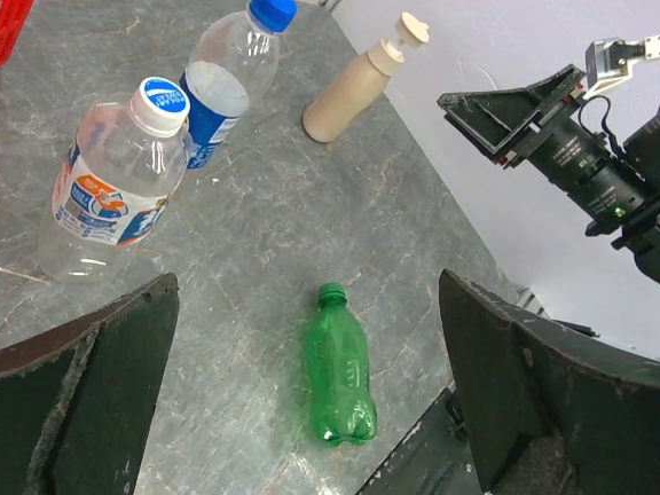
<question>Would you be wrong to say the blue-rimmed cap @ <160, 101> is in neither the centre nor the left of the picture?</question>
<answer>yes</answer>
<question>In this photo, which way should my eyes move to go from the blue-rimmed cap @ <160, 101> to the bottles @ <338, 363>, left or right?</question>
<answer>right</answer>
